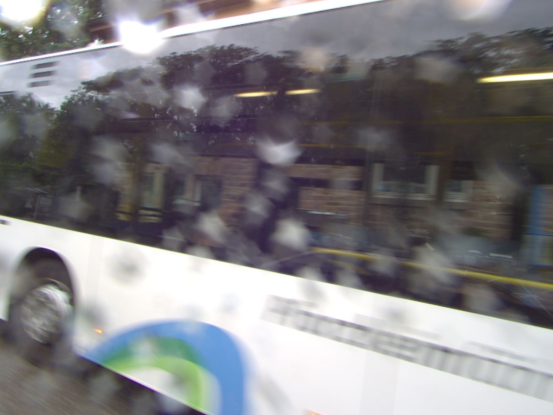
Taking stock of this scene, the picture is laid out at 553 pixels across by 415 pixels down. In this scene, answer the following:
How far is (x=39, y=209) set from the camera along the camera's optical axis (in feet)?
10.2

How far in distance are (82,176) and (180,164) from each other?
2269mm

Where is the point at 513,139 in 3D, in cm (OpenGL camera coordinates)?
(211, 58, -349)

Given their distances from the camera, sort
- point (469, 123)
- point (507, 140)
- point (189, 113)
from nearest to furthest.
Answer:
1. point (469, 123)
2. point (507, 140)
3. point (189, 113)

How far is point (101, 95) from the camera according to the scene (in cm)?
299

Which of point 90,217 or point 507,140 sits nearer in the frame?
point 90,217

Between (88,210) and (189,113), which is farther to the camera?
(189,113)

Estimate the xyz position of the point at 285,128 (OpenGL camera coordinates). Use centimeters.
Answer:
(5, 48, -236)

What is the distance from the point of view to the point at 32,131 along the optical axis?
3.54m

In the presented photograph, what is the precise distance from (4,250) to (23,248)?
0.28 meters

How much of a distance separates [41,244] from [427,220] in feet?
9.94

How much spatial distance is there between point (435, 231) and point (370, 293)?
260cm

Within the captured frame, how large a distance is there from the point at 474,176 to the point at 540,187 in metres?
0.54

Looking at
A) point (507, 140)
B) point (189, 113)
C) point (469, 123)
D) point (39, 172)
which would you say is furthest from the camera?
point (189, 113)

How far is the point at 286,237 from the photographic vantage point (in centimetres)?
243

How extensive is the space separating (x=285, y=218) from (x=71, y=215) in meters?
2.11

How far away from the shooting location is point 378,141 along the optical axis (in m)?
4.00

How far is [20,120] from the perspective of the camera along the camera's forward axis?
3506 millimetres

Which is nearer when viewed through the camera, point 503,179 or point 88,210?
point 88,210

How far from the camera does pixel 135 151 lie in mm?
3201

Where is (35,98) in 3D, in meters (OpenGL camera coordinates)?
(-2.39, 1.03, -3.54)

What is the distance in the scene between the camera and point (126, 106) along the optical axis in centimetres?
285

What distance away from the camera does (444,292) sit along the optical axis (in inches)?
153
